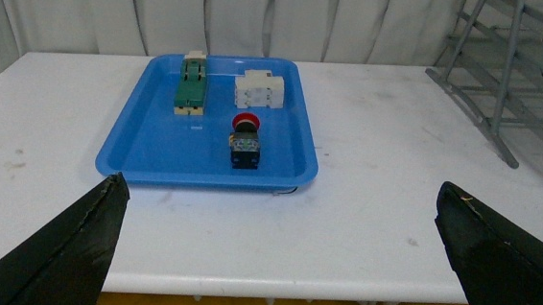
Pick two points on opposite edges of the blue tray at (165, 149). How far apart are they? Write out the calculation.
True span ≈ 26.5 cm
Edge pixels: (120, 115), (310, 126)
Apparent span = √((310 − 120)² + (126 − 115)²) = 190 px
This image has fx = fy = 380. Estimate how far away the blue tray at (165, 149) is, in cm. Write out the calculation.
Depth = focal length × true span / apparent span = 380 × 26.5 / 190 = 53.0 cm
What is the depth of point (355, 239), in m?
0.41
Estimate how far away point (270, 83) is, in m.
0.61
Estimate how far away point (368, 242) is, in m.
0.41
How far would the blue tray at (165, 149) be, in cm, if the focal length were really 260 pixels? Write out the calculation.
Depth = focal length × true span / apparent span = 260 × 26.5 / 190 = 36.3 cm
